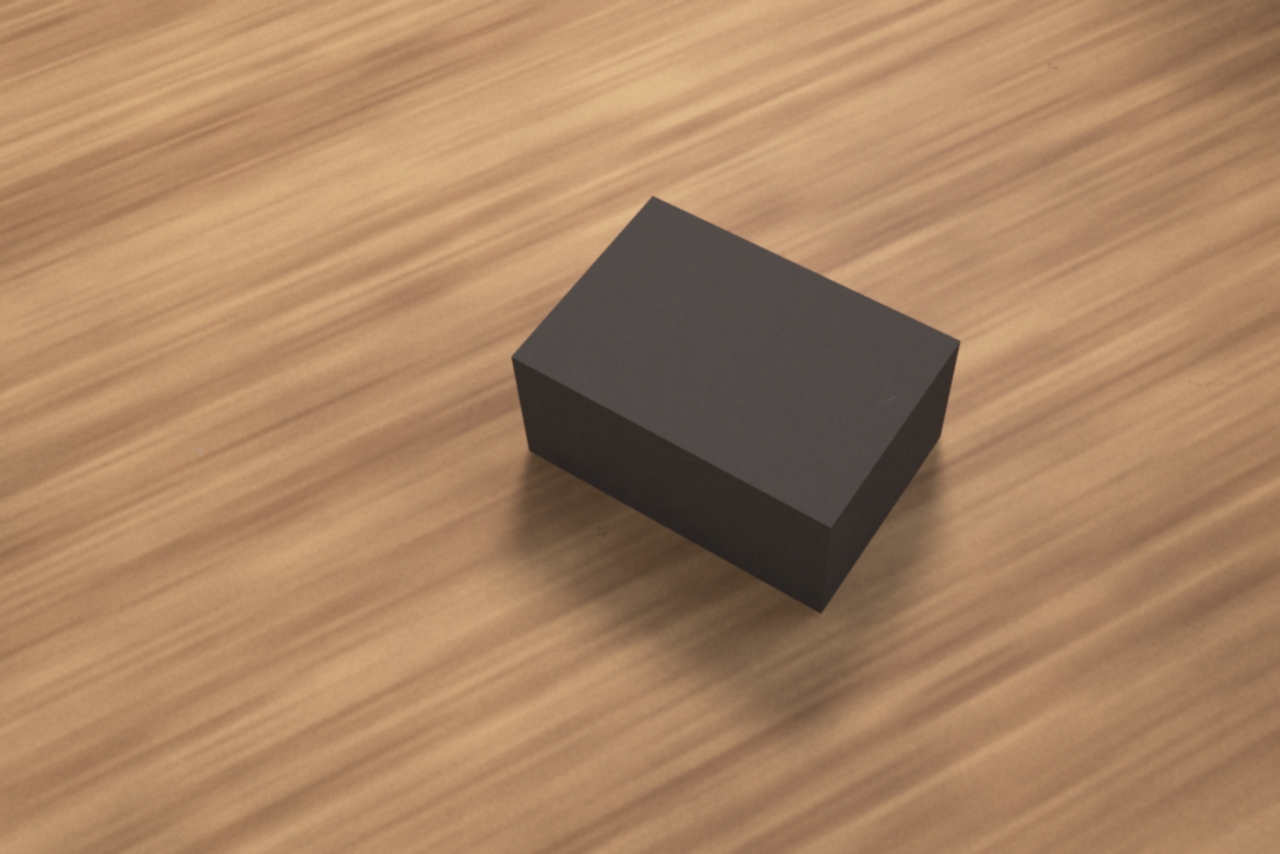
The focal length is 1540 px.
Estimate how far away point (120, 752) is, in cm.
26.2
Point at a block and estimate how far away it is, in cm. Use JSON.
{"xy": [735, 398], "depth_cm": 26.1}
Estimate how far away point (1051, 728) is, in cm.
25.7
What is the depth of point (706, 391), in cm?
26.3
